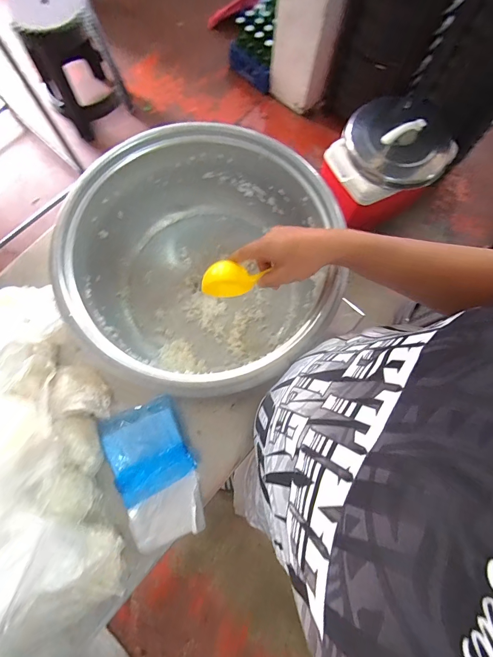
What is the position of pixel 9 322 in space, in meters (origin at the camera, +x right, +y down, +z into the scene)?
(-0.418, -0.011, 0.602)

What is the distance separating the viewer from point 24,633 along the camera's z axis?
18.02 inches

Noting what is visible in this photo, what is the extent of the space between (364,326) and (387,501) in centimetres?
53.2

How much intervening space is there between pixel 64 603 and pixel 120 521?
12.4 cm

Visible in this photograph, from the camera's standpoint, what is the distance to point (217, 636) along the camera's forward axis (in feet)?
4.010

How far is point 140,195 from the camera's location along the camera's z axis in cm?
63.5

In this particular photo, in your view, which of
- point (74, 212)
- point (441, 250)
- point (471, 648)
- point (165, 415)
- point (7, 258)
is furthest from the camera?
point (7, 258)

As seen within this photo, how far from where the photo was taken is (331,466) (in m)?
0.226

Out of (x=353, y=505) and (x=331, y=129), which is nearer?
(x=353, y=505)

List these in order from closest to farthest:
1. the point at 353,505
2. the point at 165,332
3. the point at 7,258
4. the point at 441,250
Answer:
1. the point at 353,505
2. the point at 441,250
3. the point at 165,332
4. the point at 7,258

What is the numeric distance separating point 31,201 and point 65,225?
4.918ft

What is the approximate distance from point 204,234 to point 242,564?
1203 mm

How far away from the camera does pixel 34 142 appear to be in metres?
1.755

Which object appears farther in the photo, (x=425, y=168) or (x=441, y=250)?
(x=425, y=168)

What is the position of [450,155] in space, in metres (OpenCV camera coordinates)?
(0.785, -0.669, 1.315)

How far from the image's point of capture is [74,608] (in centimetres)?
50.5

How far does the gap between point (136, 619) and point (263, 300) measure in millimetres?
1237

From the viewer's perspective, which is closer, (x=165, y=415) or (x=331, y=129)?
(x=165, y=415)

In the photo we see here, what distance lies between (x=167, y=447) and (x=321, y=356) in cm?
33.4

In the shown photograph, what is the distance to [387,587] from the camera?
0.501 feet

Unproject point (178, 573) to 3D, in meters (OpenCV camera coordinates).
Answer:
(-0.247, 0.887, 1.236)

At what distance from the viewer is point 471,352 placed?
210 mm

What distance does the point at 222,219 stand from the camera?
719 millimetres
